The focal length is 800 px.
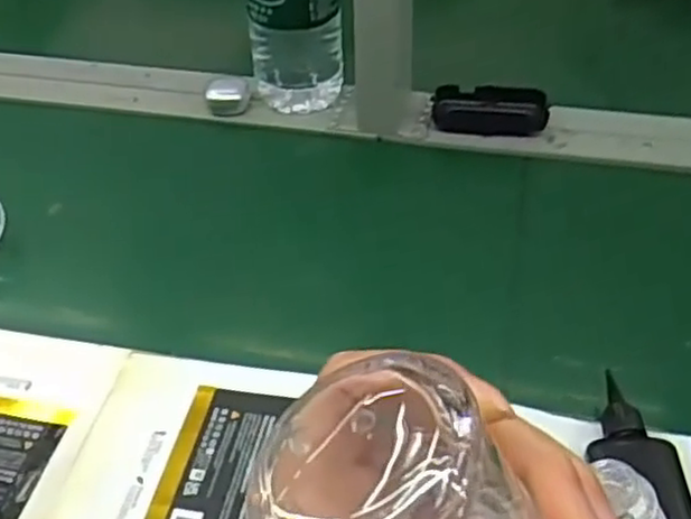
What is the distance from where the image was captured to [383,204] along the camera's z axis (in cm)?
73.5

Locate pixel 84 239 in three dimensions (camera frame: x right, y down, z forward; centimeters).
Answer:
(-23.1, -1.8, 71.4)

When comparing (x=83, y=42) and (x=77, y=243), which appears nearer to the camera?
(x=77, y=243)

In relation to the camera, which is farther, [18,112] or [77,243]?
[18,112]

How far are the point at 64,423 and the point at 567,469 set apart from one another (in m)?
0.446

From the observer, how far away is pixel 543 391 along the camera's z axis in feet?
1.938

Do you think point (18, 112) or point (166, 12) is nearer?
point (18, 112)

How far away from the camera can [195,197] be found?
0.748 meters

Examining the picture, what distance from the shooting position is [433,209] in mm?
722

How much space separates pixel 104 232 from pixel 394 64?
0.302 m

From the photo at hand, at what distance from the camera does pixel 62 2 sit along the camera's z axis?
1890 millimetres

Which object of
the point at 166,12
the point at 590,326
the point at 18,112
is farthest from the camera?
the point at 166,12

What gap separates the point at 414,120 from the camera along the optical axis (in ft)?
2.618

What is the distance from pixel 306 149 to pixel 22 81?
1.102ft

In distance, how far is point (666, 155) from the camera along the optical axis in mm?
772

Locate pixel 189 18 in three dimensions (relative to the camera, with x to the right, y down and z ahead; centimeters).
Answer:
(-33.8, -52.3, 176.1)

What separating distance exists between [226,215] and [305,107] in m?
0.160

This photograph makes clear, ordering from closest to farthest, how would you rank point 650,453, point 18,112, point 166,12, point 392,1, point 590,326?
point 650,453
point 590,326
point 392,1
point 18,112
point 166,12

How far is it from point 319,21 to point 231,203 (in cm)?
18.8

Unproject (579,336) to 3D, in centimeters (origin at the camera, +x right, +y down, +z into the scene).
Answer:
(17.5, 5.8, 59.2)

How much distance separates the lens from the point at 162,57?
183.8 centimetres

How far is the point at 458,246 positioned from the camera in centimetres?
68.3

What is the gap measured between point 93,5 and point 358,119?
1306 mm
